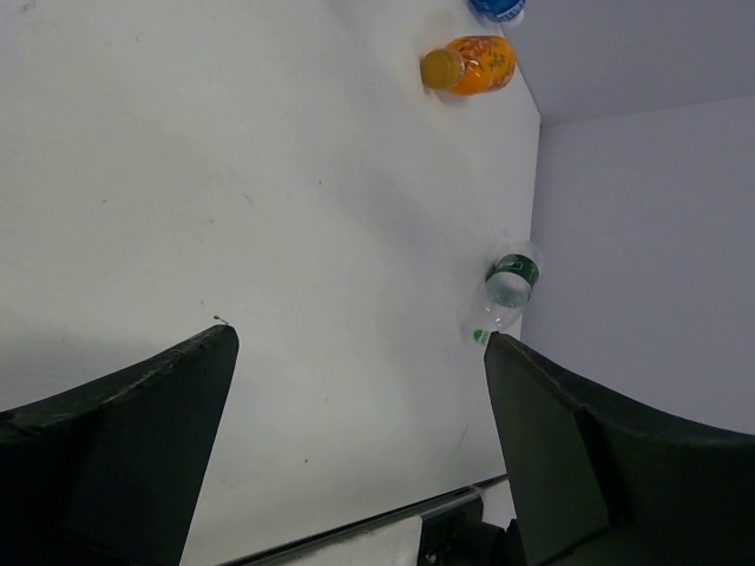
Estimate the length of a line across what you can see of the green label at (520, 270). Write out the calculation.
Real size ~ 6.0 cm
Endpoints: (497, 265), (538, 274)
Size in the image = sqrt((538 - 497)**2 + (274 - 265)**2) = 42 px
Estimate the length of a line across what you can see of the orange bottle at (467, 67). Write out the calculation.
Real size ~ 6.0 cm
Endpoints: (466, 37), (469, 94)
Size in the image = sqrt((469 - 466)**2 + (94 - 37)**2) = 57 px
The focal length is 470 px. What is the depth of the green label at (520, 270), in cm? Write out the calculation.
Depth = focal length * real size / size in the image = 470 * 6.0 / 42 = 67.1 cm
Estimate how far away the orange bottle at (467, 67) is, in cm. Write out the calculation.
Depth = focal length * real size / size in the image = 470 * 6.0 / 57 = 49.5 cm
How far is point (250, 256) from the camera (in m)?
0.31
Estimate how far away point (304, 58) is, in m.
0.35
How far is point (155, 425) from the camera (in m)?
0.10
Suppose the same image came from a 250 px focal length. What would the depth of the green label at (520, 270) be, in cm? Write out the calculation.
Depth = focal length * real size / size in the image = 250 * 6.0 / 42 = 35.7 cm
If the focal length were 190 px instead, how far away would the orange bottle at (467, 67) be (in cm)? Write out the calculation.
Depth = focal length * real size / size in the image = 190 * 6.0 / 57 = 20.0 cm
